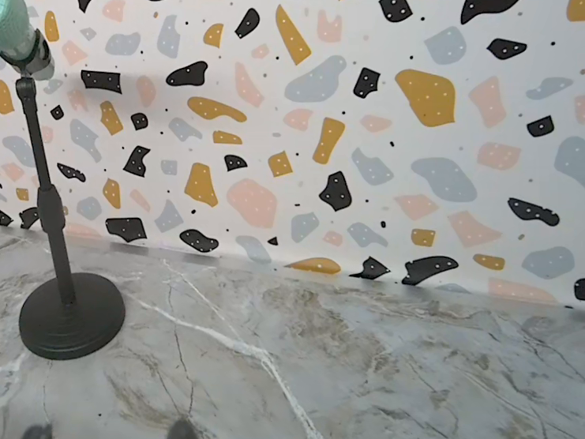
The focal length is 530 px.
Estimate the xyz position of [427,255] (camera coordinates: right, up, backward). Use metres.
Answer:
(0.129, -0.031, -0.651)

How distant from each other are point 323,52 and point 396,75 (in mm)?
70

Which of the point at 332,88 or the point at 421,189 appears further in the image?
the point at 421,189

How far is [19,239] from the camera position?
0.661m

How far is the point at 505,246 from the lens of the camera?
0.633 m

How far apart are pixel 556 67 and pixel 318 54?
7.52 inches

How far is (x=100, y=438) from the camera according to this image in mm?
444

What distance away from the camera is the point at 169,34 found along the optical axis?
1.836ft

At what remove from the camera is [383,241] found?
650 mm

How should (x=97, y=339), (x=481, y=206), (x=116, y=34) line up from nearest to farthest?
(x=97, y=339) < (x=116, y=34) < (x=481, y=206)

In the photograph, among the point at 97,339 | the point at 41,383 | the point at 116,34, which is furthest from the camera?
the point at 116,34

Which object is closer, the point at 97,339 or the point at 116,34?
the point at 97,339

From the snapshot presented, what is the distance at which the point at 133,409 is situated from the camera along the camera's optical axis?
472 mm

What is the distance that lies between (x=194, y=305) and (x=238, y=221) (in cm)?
12.2

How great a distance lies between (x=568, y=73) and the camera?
545 millimetres

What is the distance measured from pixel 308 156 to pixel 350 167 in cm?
4.4

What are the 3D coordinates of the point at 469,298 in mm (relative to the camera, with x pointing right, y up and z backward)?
(162, -69, -639)

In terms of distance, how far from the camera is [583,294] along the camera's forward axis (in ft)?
2.122

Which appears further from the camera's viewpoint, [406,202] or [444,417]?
[406,202]

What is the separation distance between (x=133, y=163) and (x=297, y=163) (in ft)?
0.649

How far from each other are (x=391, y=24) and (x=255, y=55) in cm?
12.8

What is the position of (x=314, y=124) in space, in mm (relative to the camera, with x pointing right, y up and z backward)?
(19, 95, -594)

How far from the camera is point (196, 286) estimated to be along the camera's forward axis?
611 mm
